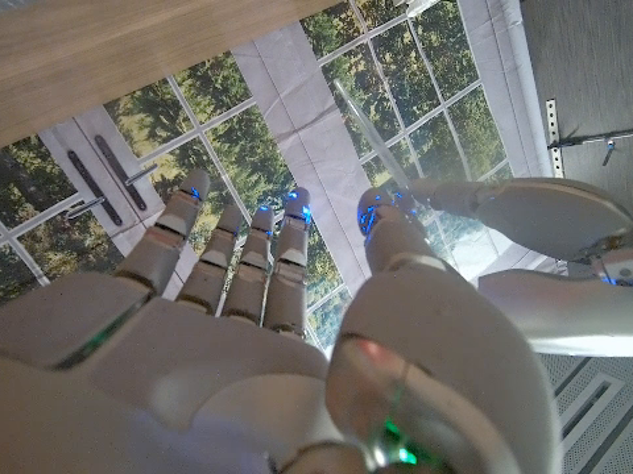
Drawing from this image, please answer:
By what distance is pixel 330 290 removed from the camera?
0.636 meters

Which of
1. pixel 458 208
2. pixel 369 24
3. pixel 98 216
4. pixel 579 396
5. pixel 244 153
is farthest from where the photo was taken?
pixel 579 396

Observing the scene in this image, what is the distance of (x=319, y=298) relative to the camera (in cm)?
62.8

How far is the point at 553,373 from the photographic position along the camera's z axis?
1429mm

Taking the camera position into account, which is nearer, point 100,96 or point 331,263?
point 100,96

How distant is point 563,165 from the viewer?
5.712 feet

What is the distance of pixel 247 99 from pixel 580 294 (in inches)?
20.37

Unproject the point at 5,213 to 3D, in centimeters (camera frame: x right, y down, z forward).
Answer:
(-46.1, -3.2, 39.6)

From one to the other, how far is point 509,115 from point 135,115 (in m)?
0.838

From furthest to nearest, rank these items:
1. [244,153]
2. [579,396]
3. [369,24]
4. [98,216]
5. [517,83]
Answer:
[579,396], [517,83], [369,24], [244,153], [98,216]

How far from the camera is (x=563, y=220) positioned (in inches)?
6.66

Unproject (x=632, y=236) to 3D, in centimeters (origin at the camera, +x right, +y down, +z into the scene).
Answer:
(15.2, 0.0, 16.0)

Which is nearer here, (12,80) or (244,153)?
(12,80)

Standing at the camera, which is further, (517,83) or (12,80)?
(517,83)

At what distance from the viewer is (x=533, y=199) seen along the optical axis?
174 mm

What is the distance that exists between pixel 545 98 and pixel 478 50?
49.77 inches

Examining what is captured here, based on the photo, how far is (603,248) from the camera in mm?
164

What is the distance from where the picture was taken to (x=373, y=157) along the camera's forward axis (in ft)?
2.132

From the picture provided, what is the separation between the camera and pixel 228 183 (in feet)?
1.740

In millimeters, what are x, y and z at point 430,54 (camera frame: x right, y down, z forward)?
(249, -374, 697)

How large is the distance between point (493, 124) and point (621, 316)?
2.449 ft

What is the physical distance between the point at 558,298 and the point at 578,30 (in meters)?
1.873

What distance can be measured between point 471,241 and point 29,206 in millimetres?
901
